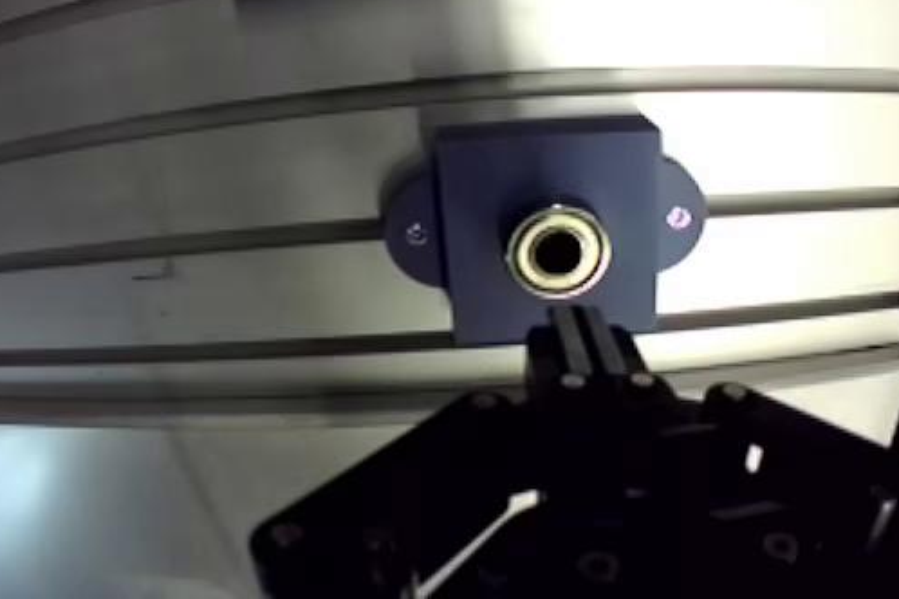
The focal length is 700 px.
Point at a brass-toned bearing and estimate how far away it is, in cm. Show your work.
Pixel: (558, 224)
Opposite edges: (525, 286), (594, 217)
Size in the image = √((594 - 525)² + (286 - 217)²) = 98 px
Actual size ≈ 3.3 cm
Depth = focal length · actual size / size in the image = 700 · 3.3 / 98 = 23.6 cm
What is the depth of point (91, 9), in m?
0.226
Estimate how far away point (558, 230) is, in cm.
22.5
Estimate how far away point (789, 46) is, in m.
0.226
